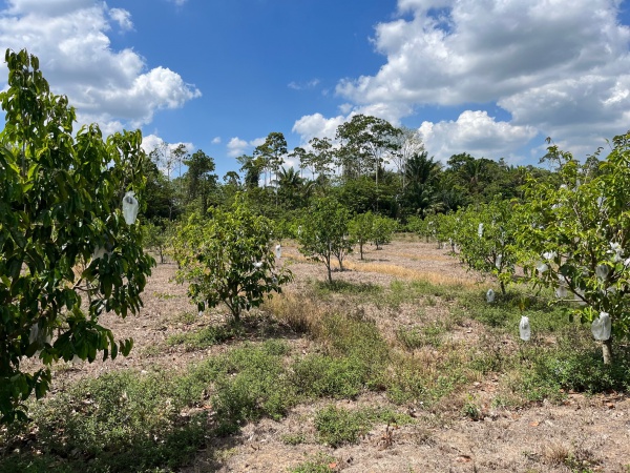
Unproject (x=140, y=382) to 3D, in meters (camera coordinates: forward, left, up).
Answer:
(4.77, 2.08, -1.73)

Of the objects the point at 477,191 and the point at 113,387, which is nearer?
the point at 113,387

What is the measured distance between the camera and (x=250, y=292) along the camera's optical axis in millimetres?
7391

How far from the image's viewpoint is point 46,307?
8.91 ft

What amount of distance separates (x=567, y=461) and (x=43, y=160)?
4309 mm

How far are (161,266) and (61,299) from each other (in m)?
15.3

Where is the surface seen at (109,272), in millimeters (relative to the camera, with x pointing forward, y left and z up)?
(2631, 1348, -238)

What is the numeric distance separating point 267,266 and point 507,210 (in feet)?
19.8

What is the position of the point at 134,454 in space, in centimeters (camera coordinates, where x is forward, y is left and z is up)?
(344, 155, -187)

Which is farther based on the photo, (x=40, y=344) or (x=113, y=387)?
(x=113, y=387)

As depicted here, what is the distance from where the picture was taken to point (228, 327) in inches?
284

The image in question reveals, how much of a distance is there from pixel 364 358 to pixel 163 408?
106 inches

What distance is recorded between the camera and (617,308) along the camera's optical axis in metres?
4.39

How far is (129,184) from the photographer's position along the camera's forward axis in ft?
10.0

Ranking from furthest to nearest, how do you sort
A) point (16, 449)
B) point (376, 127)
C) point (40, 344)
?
point (376, 127) > point (16, 449) > point (40, 344)

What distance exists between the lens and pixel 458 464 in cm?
322

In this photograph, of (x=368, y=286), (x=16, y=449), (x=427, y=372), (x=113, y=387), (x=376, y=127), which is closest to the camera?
(x=16, y=449)

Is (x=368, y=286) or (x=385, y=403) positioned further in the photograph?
(x=368, y=286)

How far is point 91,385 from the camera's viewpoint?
448 centimetres

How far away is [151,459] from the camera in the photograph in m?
3.39

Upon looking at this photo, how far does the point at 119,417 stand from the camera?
3.91 m

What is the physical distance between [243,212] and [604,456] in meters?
5.83

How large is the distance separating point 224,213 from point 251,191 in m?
31.3
